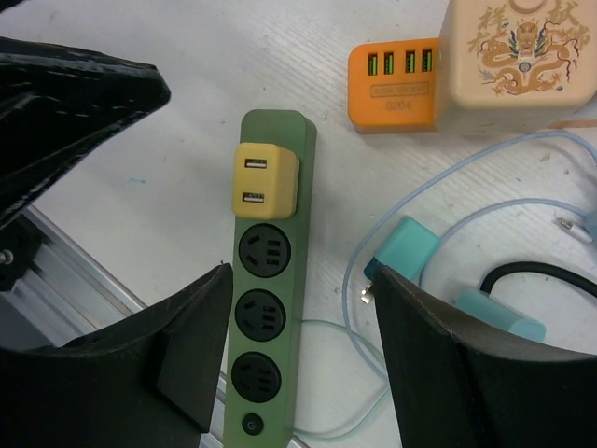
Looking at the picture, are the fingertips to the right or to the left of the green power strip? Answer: Right.
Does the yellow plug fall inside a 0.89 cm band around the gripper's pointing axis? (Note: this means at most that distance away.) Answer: No.
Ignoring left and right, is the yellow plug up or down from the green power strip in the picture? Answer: Up.
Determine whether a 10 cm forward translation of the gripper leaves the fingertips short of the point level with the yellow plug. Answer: No.
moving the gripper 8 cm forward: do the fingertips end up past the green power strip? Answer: Yes.
